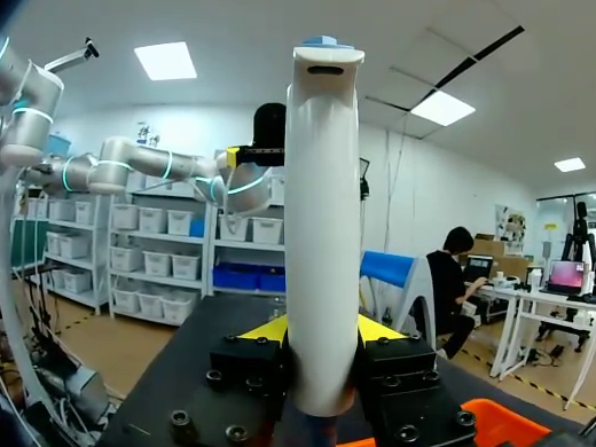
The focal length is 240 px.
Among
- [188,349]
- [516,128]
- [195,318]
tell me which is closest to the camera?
[188,349]

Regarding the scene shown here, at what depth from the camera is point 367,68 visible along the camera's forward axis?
1854mm

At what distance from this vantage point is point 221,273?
2077 mm

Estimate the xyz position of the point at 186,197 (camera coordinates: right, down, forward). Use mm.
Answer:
(-1204, -278, 2397)

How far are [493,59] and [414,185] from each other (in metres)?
2.102

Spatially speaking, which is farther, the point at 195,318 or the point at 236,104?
the point at 236,104

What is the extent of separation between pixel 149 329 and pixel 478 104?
4215 mm

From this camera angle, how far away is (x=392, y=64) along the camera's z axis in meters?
1.724

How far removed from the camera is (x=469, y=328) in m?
1.476

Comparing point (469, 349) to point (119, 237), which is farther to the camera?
point (119, 237)

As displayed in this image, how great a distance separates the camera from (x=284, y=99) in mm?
2613

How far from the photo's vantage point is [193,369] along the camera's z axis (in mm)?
408

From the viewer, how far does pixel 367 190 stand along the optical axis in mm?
2372

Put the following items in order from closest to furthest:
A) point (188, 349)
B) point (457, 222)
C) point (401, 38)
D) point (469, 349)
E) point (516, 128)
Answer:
point (188, 349) < point (401, 38) < point (469, 349) < point (516, 128) < point (457, 222)

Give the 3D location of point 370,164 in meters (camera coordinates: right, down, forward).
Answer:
(0.925, -0.769, 2.961)

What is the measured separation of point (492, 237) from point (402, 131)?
245.0 cm

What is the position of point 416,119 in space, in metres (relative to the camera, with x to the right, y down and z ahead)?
(1.484, -1.353, 2.634)

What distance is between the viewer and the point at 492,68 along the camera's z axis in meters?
1.270

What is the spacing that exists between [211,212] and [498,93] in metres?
3.129

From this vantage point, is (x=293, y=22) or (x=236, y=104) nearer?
(x=293, y=22)

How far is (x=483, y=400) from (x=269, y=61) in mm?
2541

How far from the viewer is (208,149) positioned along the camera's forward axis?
267.6cm

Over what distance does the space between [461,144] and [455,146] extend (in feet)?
0.331
